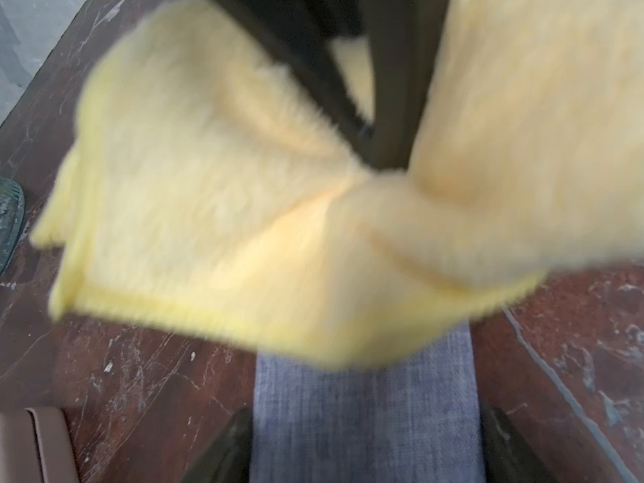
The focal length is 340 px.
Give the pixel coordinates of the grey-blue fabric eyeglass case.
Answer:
(367,404)

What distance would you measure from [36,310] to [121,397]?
0.424 feet

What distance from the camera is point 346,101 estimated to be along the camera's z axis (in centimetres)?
8.0

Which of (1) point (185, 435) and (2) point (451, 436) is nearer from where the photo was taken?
(2) point (451, 436)

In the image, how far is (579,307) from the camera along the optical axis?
0.309ft

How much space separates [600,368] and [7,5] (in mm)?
646

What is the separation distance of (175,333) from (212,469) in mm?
123

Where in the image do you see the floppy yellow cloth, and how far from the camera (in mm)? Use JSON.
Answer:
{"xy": [212, 184], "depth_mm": 87}

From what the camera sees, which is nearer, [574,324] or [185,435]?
[574,324]

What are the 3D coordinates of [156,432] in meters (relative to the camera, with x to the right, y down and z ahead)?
(-0.076, 0.084, 0.176)

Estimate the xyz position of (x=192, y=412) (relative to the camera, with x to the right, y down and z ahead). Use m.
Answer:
(-0.057, 0.073, 0.167)

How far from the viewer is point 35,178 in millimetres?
359

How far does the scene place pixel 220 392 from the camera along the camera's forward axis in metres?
0.161

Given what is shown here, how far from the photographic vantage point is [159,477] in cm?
16.6

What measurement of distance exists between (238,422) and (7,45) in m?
0.582

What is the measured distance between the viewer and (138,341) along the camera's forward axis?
8.02 inches

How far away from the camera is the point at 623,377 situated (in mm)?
84

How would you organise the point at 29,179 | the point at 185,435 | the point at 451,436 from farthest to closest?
the point at 29,179 > the point at 185,435 > the point at 451,436

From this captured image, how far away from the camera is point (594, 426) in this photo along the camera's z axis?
0.279 ft
